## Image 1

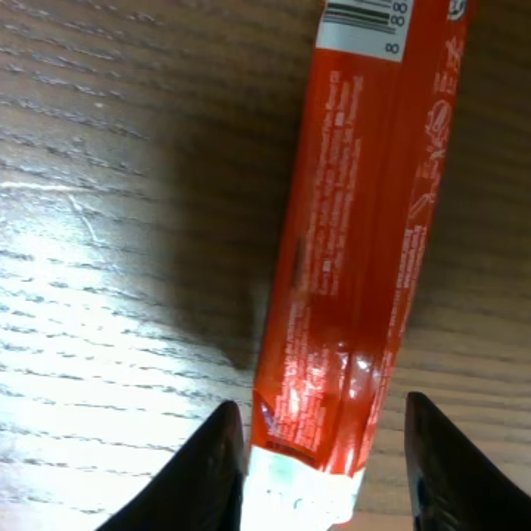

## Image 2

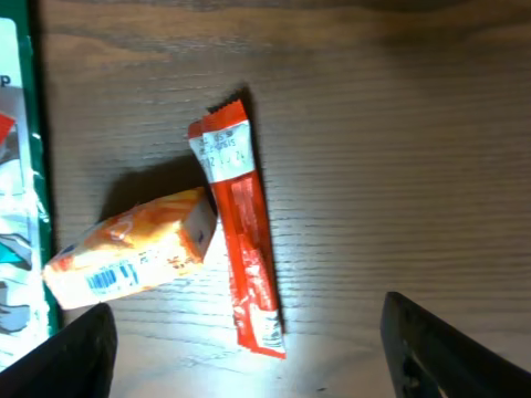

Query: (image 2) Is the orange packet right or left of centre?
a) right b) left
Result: b)
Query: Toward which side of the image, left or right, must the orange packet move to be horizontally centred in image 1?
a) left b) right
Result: a)
